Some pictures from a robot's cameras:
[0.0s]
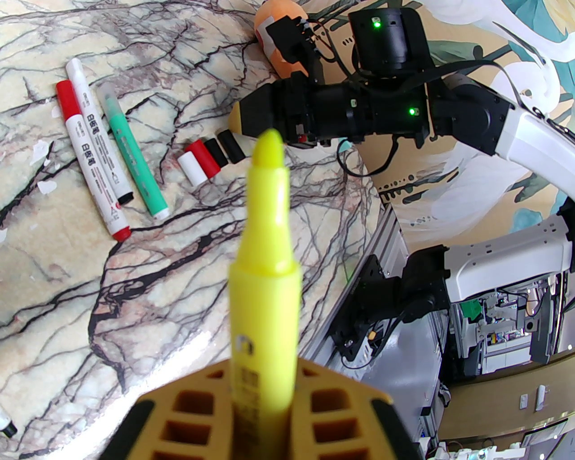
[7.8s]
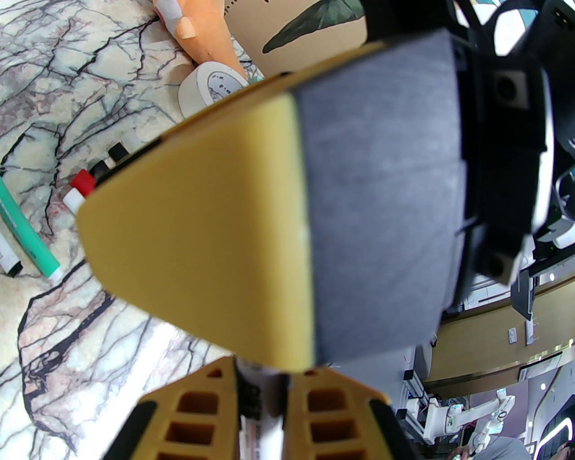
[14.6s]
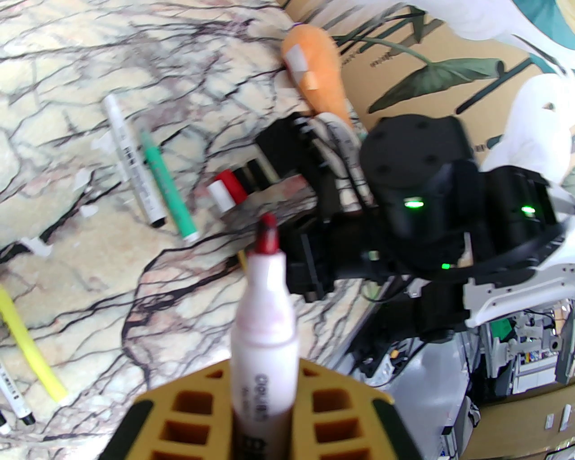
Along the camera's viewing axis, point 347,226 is 22.2 centimetres out.
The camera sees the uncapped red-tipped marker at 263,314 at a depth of 5.6 centimetres.
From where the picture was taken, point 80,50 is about 25.0 centimetres away.
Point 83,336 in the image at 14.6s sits 19.0 centimetres from the camera.
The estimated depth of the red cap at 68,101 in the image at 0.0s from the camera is 18.4 centimetres.
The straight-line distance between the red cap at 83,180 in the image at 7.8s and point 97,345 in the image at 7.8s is 12.8 centimetres.
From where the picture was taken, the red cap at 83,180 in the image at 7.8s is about 20.3 centimetres away.
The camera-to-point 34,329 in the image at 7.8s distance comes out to 15.1 centimetres.
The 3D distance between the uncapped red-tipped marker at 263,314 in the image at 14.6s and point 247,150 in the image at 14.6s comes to 32.1 centimetres.
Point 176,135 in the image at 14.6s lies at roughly 30.3 centimetres from the camera.
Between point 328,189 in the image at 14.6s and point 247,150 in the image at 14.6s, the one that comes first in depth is point 328,189 in the image at 14.6s.
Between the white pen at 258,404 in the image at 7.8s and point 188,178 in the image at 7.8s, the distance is 6.6 centimetres.
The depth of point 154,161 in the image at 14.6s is 26.5 centimetres.
